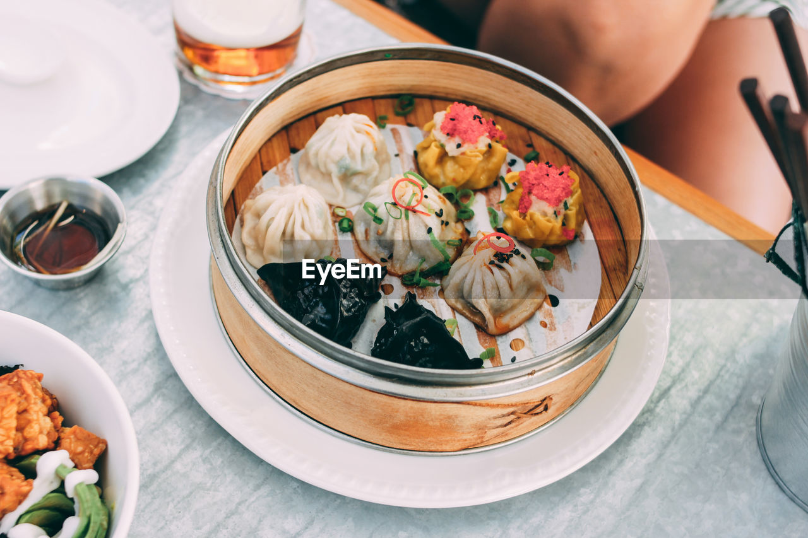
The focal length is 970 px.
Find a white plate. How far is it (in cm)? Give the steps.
Location: (355, 460)
Edges: (158, 330), (610, 443)
Size in the image = sqrt((610 - 158)^2 + (443 - 330)^2) = 466 px
Real size ≈ 22.0 cm
Depth = focal length * real size / size in the image = 970 * 22.0 / 466 = 45.8 cm
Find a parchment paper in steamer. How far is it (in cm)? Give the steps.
Location: (475, 341)
Edges: (259, 183), (588, 318)
Size in the image = sqrt((588 - 259)^2 + (318 - 183)^2) = 356 px
Real size ≈ 18.1 cm
Depth = focal length * real size / size in the image = 970 * 18.1 / 356 = 49.3 cm
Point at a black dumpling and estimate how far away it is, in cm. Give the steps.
Location: (324, 299)
Edges: (257, 274), (366, 313)
Size in the image = sqrt((366 - 257)^2 + (313 - 274)^2) = 116 px
Real size ≈ 5.5 cm
Depth = focal length * real size / size in the image = 970 * 5.5 / 116 = 46.0 cm
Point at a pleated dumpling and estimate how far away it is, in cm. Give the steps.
Location: (408, 225)
Edges: (355, 213), (464, 238)
Size in the image = sqrt((464 - 355)^2 + (238 - 213)^2) = 112 px
Real size ≈ 5.9 cm
Depth = focal length * real size / size in the image = 970 * 5.9 / 112 = 51.1 cm
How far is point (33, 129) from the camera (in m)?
0.541
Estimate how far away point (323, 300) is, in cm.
46.4
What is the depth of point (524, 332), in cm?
48.0
